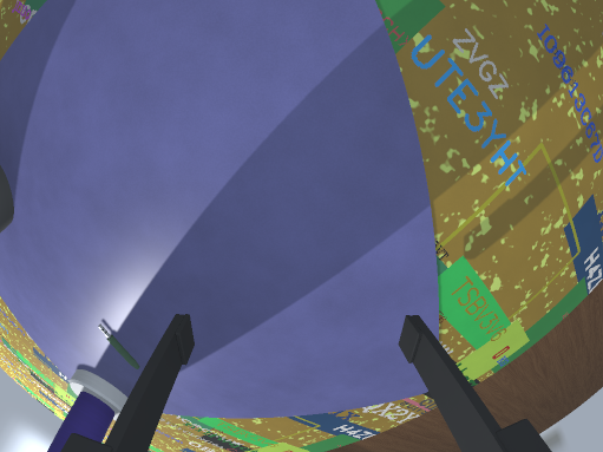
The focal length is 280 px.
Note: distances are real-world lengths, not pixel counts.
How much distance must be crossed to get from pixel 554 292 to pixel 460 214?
0.407ft

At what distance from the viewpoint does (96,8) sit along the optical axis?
0.085 m

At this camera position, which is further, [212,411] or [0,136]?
[212,411]

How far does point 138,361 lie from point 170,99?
216mm

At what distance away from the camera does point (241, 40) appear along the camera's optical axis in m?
0.097

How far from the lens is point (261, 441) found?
260mm

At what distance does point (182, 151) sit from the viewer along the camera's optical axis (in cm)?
11.9

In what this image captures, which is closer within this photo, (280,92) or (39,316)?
(280,92)

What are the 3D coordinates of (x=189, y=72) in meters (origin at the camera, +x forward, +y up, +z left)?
(0.103, 0.067, 0.048)

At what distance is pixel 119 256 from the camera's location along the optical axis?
0.487 feet

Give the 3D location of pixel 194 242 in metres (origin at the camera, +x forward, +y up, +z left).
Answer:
(0.140, -0.009, 0.056)

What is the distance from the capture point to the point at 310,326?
0.531ft

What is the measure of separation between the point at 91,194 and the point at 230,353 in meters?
0.139

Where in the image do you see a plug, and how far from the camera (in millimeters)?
[119, 348], 186 millimeters

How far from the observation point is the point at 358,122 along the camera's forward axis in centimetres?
11.1

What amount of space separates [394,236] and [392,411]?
18.8 cm

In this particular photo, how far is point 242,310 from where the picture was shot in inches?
6.27
